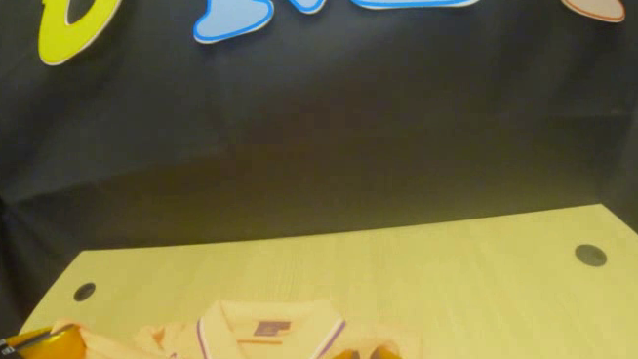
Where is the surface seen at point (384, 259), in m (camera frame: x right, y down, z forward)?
(0.086, 0.120, 0.393)

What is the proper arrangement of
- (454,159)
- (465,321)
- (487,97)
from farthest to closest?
1. (454,159)
2. (487,97)
3. (465,321)

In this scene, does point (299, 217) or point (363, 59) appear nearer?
point (363, 59)

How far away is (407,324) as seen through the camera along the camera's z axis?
282mm

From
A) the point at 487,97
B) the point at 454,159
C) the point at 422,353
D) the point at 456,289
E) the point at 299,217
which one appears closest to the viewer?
the point at 422,353

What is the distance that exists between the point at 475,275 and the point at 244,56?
0.418 meters

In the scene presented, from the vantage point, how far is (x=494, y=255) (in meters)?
0.357

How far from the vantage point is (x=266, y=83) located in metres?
0.368

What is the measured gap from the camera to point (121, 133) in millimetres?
416

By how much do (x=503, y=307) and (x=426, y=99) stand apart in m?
0.293

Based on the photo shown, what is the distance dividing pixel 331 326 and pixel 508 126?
366 millimetres

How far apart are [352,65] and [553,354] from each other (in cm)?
41.7

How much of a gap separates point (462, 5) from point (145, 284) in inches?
23.83

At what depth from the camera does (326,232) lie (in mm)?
471

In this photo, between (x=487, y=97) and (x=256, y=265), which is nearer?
(x=487, y=97)

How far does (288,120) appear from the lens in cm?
38.8

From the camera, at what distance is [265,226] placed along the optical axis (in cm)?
47.3

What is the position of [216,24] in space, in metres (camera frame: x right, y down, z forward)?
(-0.137, -0.228, 0.341)

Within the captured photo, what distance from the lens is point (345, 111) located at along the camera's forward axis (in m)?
0.377

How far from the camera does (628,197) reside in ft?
1.167

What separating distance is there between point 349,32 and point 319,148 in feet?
0.561

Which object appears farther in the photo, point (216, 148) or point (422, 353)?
point (216, 148)

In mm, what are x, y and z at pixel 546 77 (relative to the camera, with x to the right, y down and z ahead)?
(293, -172, 319)
